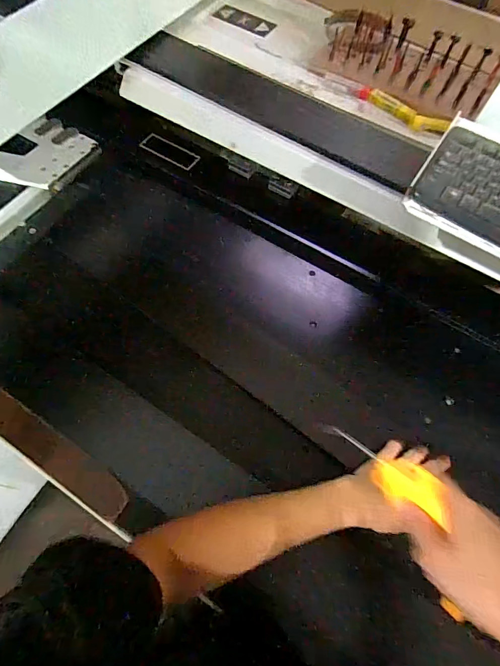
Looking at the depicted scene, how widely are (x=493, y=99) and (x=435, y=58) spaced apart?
0.237m

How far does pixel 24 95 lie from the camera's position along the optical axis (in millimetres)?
593

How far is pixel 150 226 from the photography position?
76.4 centimetres

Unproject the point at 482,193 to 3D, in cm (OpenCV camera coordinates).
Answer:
(29.6, -17.7, 46.8)

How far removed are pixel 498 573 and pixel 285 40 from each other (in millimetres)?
943

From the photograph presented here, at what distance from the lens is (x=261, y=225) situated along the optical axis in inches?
28.66

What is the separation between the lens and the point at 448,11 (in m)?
0.730

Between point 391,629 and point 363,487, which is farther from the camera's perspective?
point 391,629

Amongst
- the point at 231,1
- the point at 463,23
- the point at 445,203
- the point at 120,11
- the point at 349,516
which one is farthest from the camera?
the point at 231,1

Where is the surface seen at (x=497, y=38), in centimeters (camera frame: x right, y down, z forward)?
(46.5, -55.5, 69.2)

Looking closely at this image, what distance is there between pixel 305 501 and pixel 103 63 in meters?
0.805

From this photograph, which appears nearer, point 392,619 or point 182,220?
point 392,619

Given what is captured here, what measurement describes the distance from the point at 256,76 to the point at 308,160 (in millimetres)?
253

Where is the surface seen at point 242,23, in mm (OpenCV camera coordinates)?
(-17, -690, 823)

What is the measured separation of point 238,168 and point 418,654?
2.660 feet

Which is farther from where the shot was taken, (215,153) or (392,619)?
(215,153)

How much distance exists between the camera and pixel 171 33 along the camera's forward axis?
0.769m

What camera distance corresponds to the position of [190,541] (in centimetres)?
38.9

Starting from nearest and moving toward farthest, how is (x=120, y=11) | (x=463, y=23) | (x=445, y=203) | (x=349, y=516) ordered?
(x=349, y=516) → (x=445, y=203) → (x=120, y=11) → (x=463, y=23)

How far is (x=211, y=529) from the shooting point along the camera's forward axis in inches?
15.76

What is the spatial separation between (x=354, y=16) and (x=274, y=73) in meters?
0.218

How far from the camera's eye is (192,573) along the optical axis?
0.382 metres

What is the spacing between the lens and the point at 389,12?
2.467ft
